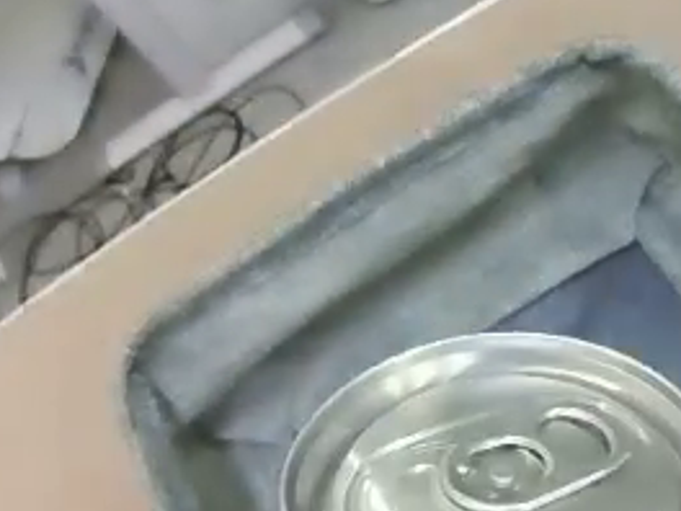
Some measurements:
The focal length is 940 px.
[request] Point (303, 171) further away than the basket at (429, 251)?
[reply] Yes.
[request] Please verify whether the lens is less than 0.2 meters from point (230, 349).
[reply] No.
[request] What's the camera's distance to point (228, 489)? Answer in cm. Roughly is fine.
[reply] 34 centimeters.
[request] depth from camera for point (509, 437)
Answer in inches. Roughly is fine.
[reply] 5 inches.
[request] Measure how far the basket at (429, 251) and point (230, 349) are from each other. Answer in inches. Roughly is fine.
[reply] 3 inches.
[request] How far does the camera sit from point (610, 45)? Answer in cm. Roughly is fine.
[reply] 30 centimeters.
